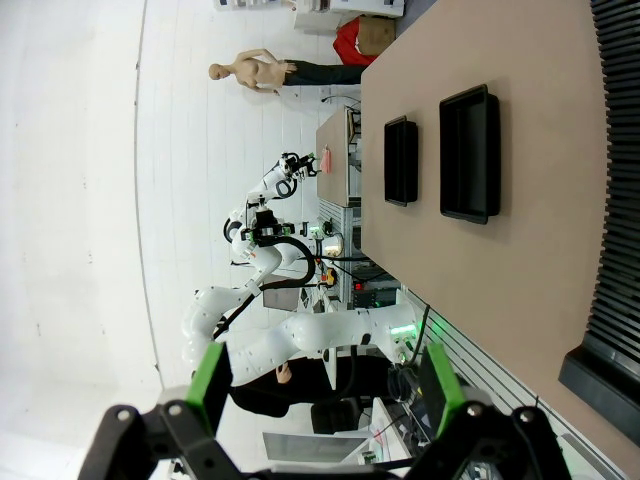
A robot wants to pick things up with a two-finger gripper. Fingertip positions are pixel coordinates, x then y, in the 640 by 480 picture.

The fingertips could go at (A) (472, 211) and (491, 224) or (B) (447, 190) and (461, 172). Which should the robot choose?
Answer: B

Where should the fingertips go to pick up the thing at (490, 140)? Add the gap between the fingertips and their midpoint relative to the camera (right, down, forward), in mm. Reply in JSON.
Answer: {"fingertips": [[473, 81], [473, 117]], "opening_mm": 57, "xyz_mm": [231, -224, 471]}

